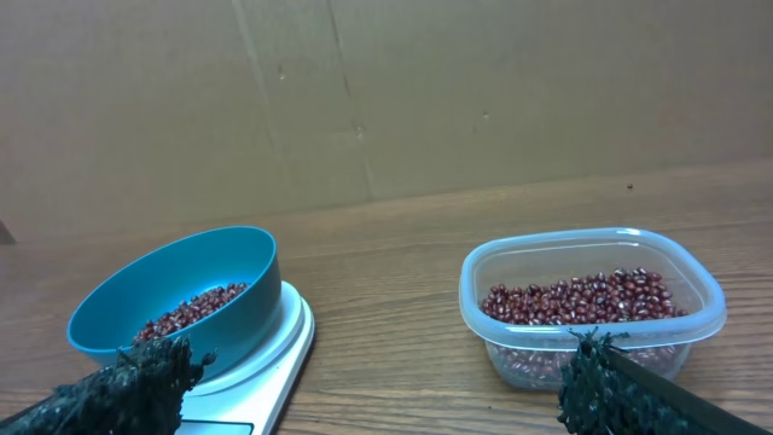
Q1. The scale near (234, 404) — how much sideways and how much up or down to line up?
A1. left 11.6 centimeters and down 18.7 centimeters

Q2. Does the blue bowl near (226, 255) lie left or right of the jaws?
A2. left

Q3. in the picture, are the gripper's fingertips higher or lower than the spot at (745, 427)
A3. higher

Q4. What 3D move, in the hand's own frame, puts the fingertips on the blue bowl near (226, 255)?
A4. left 16.5 centimeters, down 13.6 centimeters and forward 28.1 centimeters

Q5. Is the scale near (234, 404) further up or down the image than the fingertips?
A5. down

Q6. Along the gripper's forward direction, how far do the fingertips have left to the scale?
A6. 14.1 centimeters

